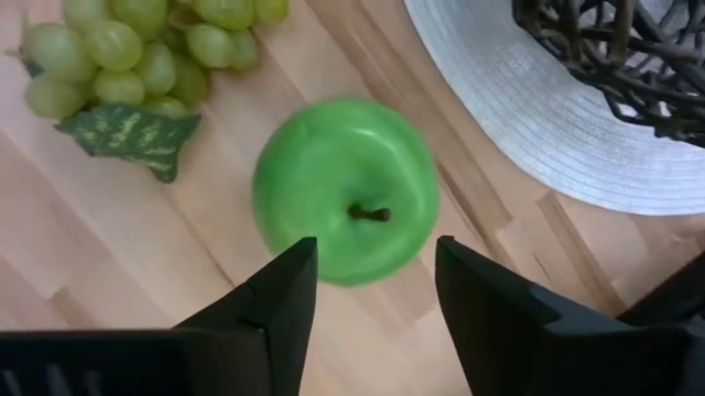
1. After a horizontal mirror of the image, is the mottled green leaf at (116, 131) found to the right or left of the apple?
right
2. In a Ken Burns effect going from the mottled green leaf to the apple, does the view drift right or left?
right
